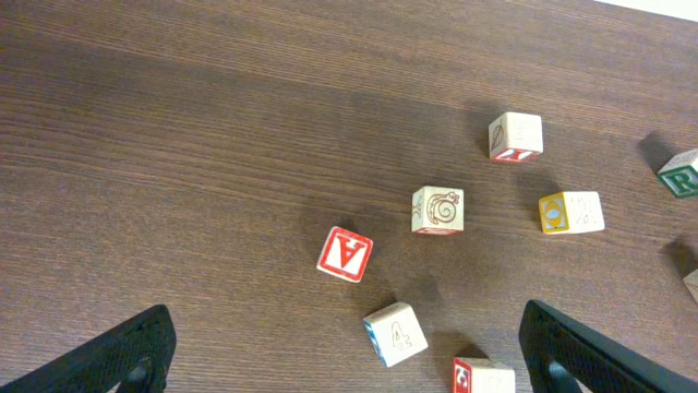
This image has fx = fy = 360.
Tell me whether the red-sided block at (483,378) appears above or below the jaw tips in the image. below
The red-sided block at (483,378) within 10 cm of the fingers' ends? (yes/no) no
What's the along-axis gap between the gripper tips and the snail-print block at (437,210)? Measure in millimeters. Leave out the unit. 156
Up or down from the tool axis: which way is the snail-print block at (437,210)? down
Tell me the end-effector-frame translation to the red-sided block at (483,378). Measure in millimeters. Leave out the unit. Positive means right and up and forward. [91, -140, 88]
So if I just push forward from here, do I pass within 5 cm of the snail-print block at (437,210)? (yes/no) no
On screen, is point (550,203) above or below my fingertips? above
